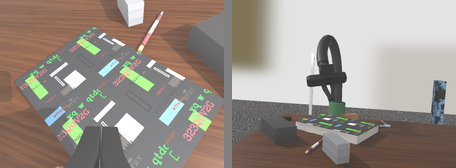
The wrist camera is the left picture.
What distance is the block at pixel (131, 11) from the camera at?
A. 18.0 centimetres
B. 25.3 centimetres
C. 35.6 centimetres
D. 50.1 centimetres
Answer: B
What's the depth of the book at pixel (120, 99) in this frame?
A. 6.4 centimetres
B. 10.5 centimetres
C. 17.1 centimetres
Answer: C
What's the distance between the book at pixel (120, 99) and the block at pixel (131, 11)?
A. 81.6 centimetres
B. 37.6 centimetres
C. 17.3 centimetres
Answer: C
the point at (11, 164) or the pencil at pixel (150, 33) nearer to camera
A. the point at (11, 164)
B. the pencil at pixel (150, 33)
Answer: A
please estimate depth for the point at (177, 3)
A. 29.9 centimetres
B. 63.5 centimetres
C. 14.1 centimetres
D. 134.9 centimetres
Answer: A
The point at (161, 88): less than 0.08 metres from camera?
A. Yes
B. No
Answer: B
